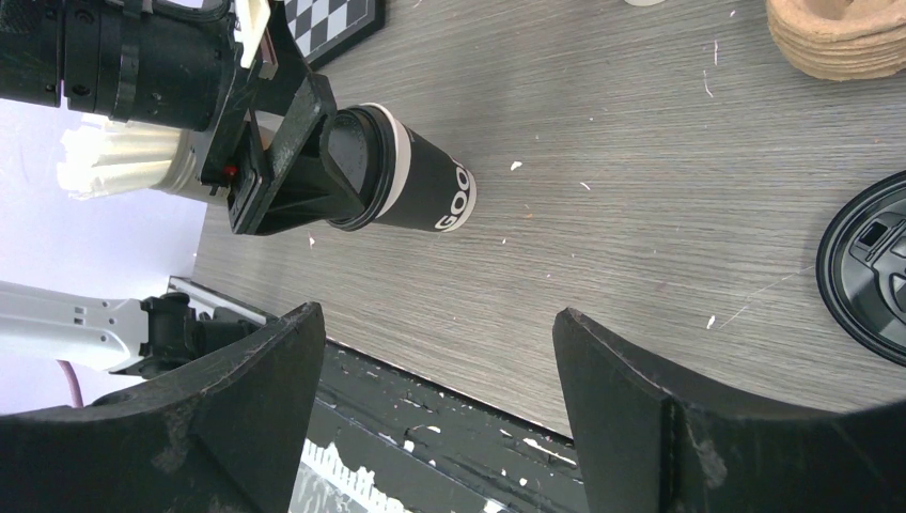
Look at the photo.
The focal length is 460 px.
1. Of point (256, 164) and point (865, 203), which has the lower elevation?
point (865, 203)
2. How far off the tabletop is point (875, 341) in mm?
20
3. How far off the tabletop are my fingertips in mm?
196
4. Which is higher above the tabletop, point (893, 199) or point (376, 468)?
point (893, 199)
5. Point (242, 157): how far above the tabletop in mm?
203
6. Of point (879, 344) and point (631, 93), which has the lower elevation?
point (631, 93)
